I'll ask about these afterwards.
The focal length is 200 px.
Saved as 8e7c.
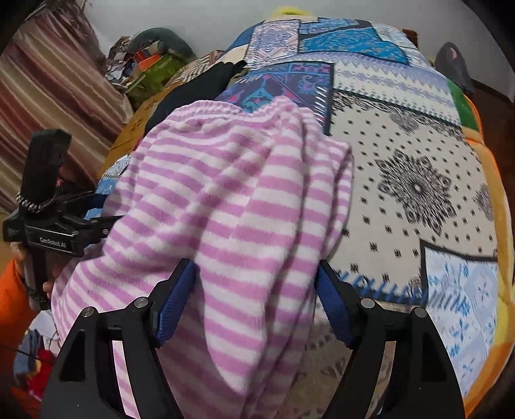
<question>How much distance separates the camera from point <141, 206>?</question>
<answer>Close to 4.8 inches.</answer>
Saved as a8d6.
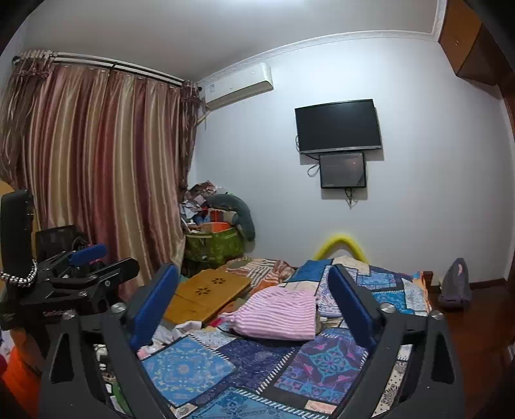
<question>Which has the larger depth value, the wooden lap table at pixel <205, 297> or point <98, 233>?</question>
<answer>Point <98, 233>.</answer>
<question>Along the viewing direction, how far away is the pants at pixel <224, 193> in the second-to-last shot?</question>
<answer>Its depth is about 4.7 inches.</answer>
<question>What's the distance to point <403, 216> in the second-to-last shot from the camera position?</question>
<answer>Approximately 5.3 inches.</answer>
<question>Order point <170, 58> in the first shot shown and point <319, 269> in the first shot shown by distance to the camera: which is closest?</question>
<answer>Pretty sure it's point <319, 269> in the first shot shown.</answer>
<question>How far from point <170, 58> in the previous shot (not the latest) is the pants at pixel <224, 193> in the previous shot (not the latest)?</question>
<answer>Estimated: 72.8 inches.</answer>
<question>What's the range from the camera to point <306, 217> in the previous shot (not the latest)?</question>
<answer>I'd estimate 4.3 inches.</answer>
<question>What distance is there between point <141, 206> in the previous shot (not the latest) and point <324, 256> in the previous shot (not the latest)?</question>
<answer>Somewhere around 4.9 inches.</answer>
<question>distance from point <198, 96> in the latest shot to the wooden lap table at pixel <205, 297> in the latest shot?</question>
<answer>94.3 inches</answer>
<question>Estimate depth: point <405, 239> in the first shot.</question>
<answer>Somewhere near 4.8 inches.</answer>
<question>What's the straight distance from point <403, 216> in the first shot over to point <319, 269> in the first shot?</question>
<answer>My estimate is 4.1 inches.</answer>
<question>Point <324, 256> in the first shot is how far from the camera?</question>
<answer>Depth: 4.7 inches.</answer>
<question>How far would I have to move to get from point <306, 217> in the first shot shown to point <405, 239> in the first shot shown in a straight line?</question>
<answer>The distance is about 3.7 inches.</answer>
